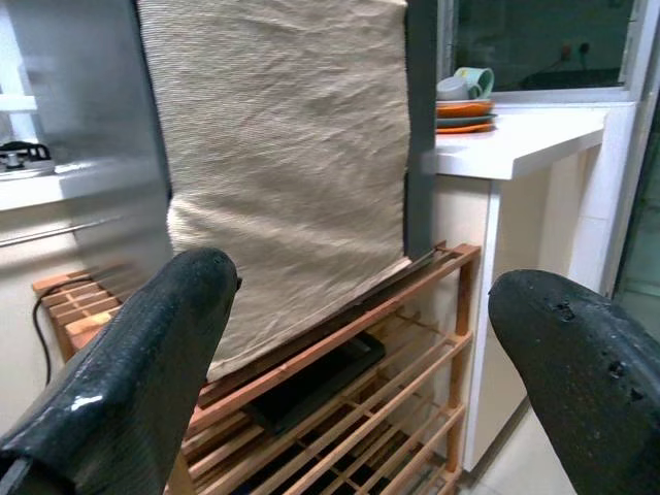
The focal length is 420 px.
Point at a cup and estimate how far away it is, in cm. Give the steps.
Pixel: (480, 79)
Edges: (474, 68), (474, 98)
Size in pixels = 98 - 68 = 30 px
Physical size ~ 6.5 cm
Depth = focal length * physical size / size in pixels = 420 * 6.5 / 30 = 91.0 cm
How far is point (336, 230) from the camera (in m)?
0.482
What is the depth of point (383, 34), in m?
0.475
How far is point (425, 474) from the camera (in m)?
0.867
